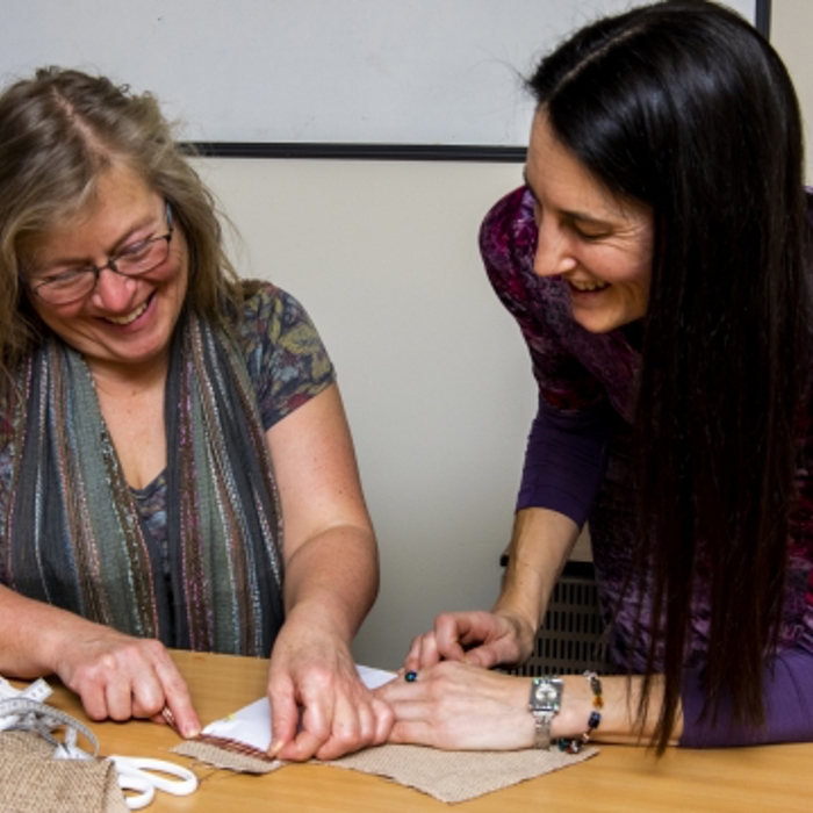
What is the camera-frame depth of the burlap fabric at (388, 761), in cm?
146.7
